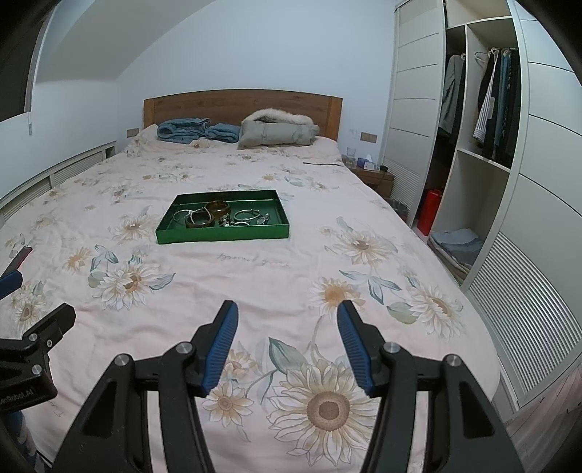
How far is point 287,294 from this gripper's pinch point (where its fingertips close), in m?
0.224

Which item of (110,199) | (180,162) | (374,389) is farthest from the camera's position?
(180,162)

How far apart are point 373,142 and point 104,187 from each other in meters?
2.120

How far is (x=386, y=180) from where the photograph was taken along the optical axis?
1672 mm

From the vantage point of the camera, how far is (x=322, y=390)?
0.712 feet

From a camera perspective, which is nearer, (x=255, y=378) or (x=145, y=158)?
(x=255, y=378)

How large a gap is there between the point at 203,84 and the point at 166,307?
2.017 metres

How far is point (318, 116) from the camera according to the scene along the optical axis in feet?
5.549

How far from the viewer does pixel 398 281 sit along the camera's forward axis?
0.389 metres

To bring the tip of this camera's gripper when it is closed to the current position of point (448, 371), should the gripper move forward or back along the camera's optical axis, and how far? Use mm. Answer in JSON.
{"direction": "back", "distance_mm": 75}

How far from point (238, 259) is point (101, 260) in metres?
0.307

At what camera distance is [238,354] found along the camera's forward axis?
25.2 centimetres

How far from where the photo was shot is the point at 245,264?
1.330 feet

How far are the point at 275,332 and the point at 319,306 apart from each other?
0.272 ft

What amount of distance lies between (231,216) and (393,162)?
1704mm

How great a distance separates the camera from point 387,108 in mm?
1672

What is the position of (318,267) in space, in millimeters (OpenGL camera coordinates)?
(57, -43, -413)

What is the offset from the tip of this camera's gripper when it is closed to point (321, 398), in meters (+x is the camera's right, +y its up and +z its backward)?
(0.036, -0.138, -0.078)

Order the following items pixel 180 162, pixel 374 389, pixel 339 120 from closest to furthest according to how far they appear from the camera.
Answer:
pixel 374 389
pixel 180 162
pixel 339 120

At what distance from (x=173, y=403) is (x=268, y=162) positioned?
117.7 cm

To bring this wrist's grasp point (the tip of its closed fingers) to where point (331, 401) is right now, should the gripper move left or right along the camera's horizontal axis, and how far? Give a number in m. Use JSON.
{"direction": "right", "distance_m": 0.048}

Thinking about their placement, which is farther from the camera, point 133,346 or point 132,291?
point 132,291

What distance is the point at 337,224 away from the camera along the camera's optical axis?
56.4 centimetres

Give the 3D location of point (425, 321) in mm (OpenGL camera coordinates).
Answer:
(226, -127, -303)

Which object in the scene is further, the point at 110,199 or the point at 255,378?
the point at 110,199

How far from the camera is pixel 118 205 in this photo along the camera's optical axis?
0.580m

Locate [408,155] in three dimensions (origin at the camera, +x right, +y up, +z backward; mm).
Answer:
(946, 704, -1475)
